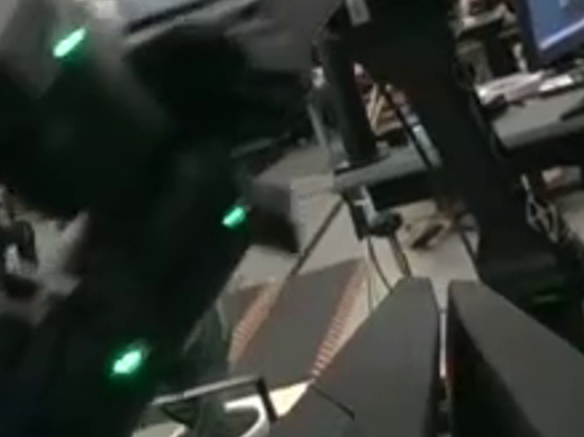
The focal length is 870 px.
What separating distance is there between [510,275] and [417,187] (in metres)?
0.569

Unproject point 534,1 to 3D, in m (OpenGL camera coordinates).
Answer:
(0.285, 0.255, -0.981)

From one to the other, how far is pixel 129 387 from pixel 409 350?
22.0 centimetres

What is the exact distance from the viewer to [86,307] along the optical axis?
28.3cm

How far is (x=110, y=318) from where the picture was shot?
0.938ft

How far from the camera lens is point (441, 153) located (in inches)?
24.30

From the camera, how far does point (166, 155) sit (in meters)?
0.298

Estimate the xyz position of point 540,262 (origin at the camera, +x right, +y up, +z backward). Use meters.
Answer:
(0.195, -0.034, -0.666)

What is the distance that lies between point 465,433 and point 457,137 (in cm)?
53.2

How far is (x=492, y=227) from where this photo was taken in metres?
0.655

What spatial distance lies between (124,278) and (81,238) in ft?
0.062

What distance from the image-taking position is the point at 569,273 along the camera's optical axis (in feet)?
2.219

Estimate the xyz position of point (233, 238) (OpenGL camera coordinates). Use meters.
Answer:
(-0.020, -0.007, -0.311)

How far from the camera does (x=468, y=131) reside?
604mm

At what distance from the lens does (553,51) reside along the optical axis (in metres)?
1.015

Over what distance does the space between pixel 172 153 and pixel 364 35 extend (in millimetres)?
289

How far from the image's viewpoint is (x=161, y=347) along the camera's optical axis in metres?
0.298
